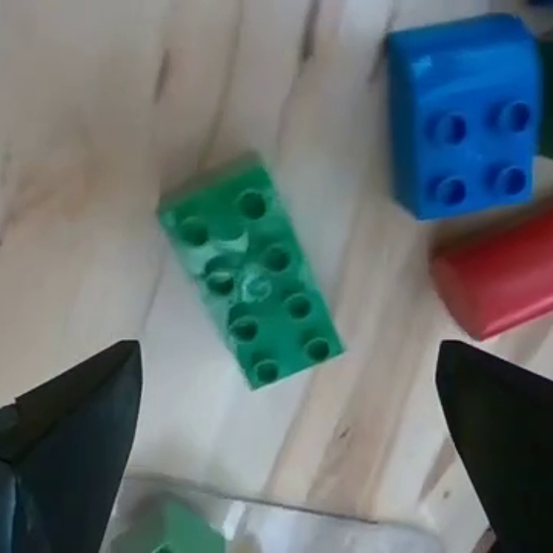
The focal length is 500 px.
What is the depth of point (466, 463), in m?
0.09
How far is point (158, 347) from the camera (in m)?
0.17
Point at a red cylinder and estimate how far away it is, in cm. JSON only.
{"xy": [507, 277], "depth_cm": 14.2}
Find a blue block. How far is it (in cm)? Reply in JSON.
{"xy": [464, 63], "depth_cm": 12.0}
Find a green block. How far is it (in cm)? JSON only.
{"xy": [225, 221], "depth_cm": 12.9}
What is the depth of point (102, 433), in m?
0.08
